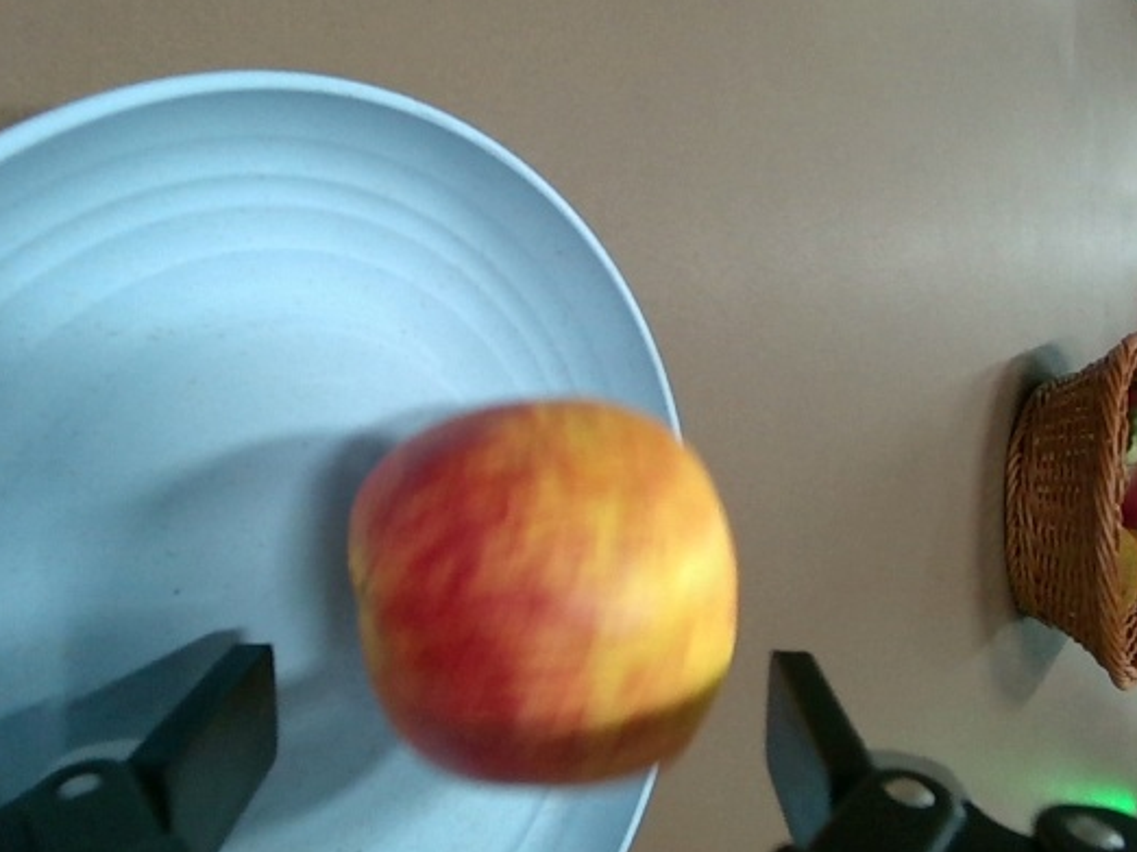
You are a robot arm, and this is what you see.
Find the distance between the blue plate and the camera.
=> 145 millimetres
What's the range from the camera to the apple?
=> 133 millimetres
How wide must the gripper open to fit around the apple?
=> 67 millimetres
Please estimate how far the blue plate at column 138, row 332 lies from the apple at column 539, row 580.
=> 81 millimetres
